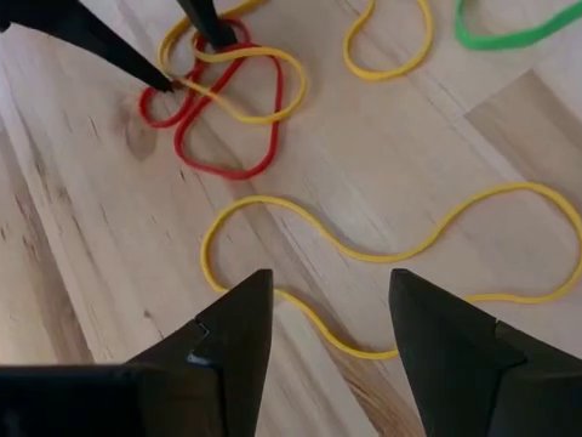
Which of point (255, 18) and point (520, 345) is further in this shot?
point (255, 18)

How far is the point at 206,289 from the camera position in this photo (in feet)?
0.516

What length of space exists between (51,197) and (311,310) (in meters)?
0.141

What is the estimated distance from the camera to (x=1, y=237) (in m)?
0.197

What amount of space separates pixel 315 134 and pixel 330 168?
1.7 cm

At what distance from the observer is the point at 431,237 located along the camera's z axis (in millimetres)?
136

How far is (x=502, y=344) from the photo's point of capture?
0.064 metres

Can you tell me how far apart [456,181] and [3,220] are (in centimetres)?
21.3

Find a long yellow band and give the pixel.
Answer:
[389,257]

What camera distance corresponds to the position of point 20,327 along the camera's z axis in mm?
179

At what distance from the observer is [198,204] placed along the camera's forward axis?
16.9cm

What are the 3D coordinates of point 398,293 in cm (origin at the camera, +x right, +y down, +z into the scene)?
(2.7, 1.8, 9.6)

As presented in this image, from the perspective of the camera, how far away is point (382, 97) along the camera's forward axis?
15.8 centimetres

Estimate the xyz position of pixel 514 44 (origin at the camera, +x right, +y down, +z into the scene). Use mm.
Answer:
(86, -67, 147)

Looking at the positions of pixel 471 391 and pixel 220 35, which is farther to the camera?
pixel 220 35

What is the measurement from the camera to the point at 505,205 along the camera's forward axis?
0.436ft

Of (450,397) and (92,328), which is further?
(92,328)

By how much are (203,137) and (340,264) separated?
8.5cm
